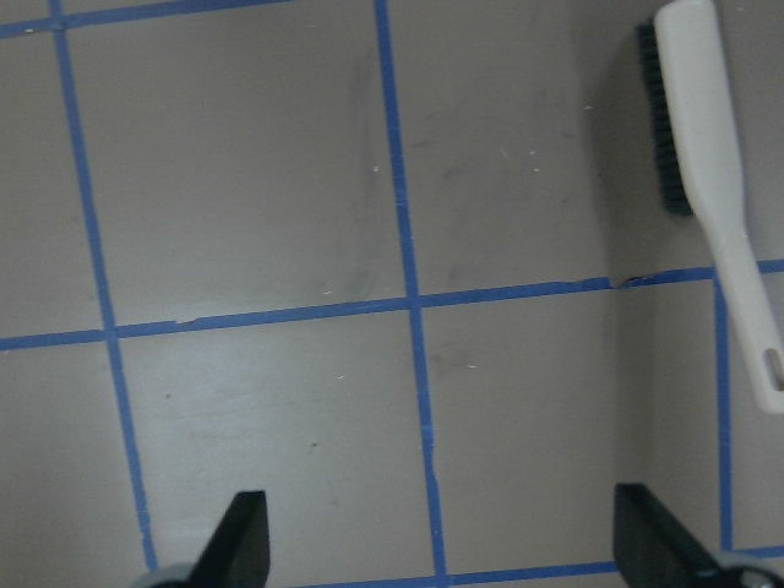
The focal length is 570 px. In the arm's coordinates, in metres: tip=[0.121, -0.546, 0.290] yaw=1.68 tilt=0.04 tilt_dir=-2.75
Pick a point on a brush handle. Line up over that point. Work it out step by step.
Brush handle: at (755, 330)
Spot straight below the gripper: (417, 343)
Offset right in the picture ≈ 0.216 m
Offset up in the picture ≈ 0.018 m
Picture right, in the arm's axes = (cos(yaw), sin(yaw)) = (cos(1.68), sin(1.68)) = (-0.109, 0.994)
Picture up, in the arm's axes = (-sin(yaw), cos(yaw)) = (-0.994, -0.109)
Move = offset right × picture right + offset up × picture up = 0.216 × (-0.109, 0.994) + 0.018 × (-0.994, -0.109) = (-0.041, 0.213) m
New position = tip + move = (0.121, -0.546) + (-0.041, 0.213) = (0.080, -0.333) m
Distance to move = √((-0.041)² + 0.213²) = 0.217 m
Lined up before the move (within 0.02 m)? 0.217 ≥ 0.02, so no
